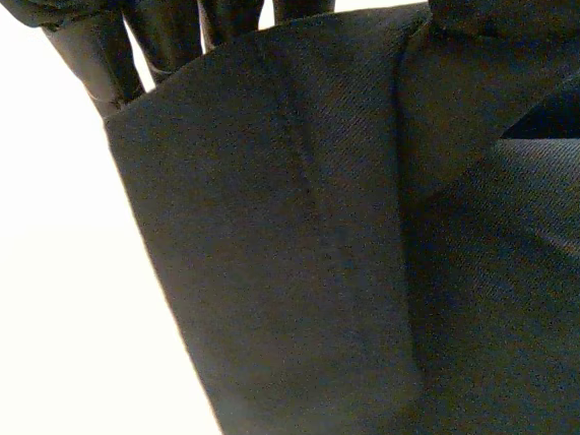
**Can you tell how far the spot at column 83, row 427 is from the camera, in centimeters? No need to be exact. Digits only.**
48

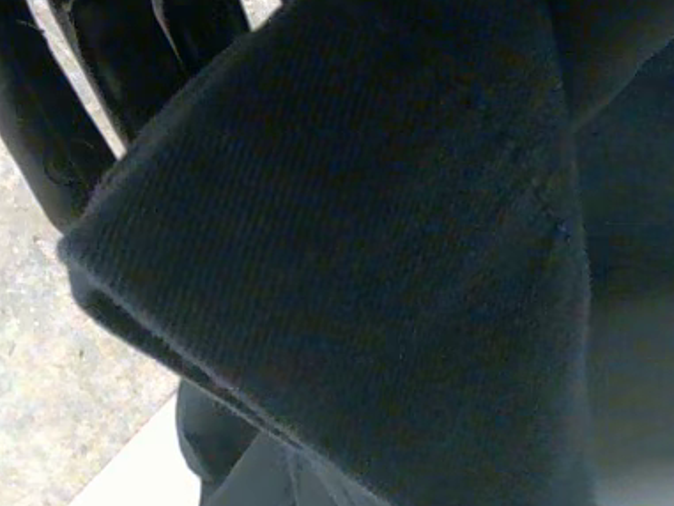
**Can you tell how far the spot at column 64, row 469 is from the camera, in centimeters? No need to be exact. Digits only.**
67

